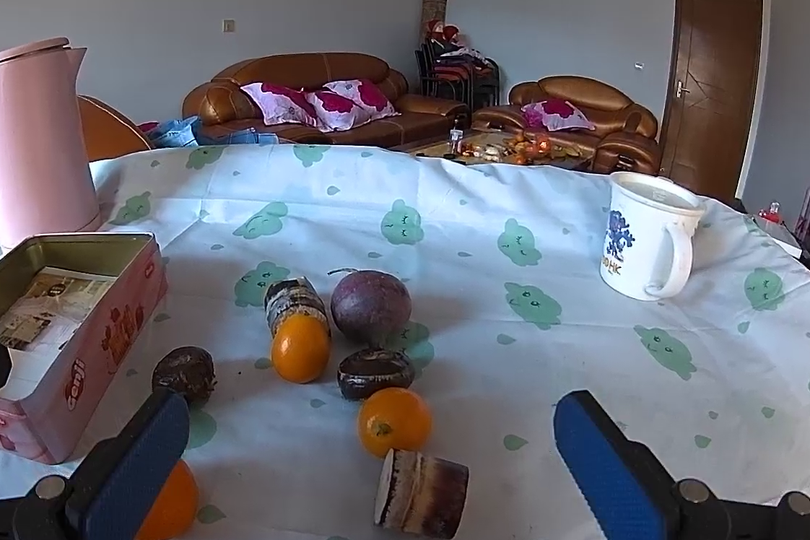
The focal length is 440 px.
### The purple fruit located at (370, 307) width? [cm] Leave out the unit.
4.9

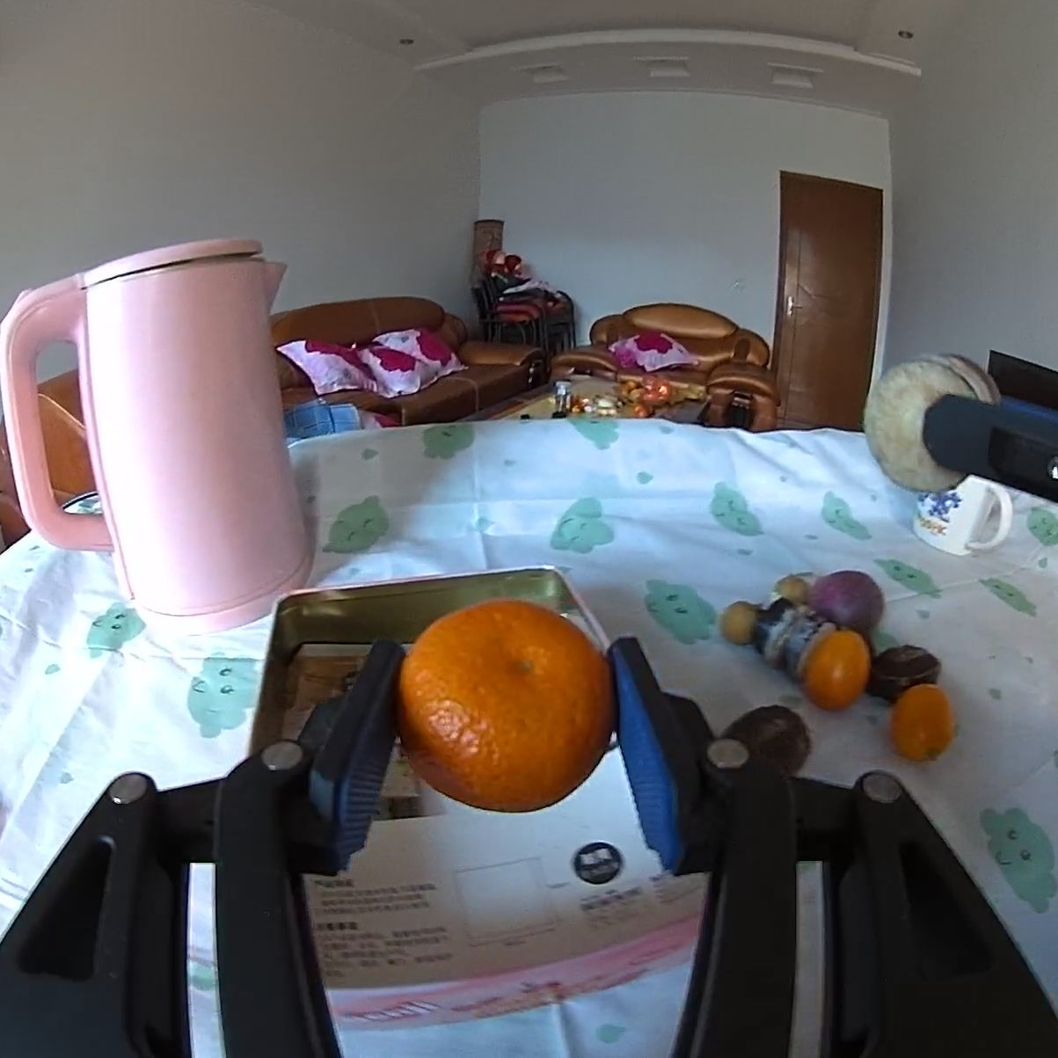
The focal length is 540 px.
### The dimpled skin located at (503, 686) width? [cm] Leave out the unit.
4.2

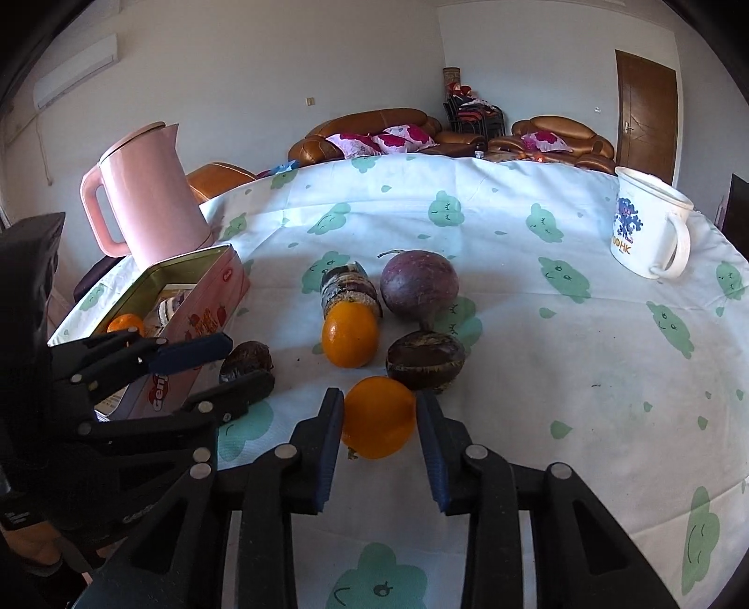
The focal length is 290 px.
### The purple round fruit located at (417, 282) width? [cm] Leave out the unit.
4.7

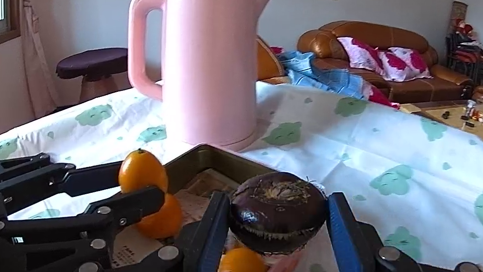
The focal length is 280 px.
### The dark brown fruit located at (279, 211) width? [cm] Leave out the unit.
4.0

